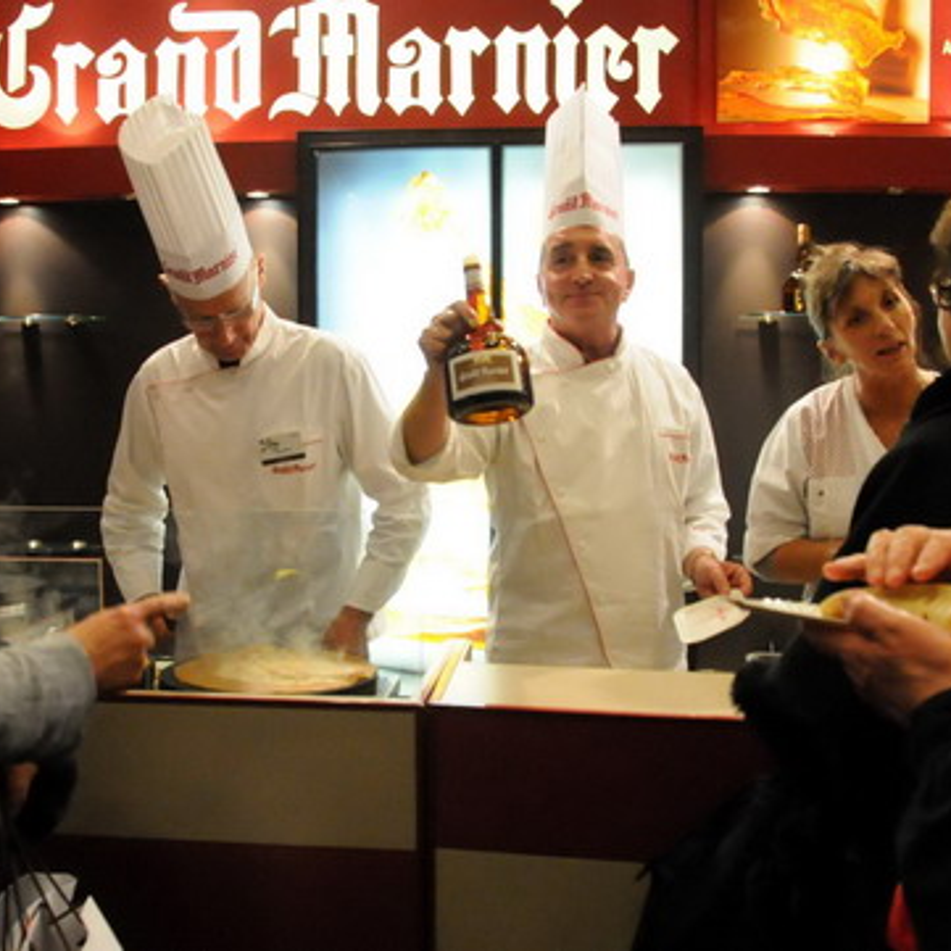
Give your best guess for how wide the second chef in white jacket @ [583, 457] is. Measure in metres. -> Roughly 0.56 m
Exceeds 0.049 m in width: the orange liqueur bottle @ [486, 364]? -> Yes
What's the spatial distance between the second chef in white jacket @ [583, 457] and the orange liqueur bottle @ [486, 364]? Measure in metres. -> Roughly 0.55 m
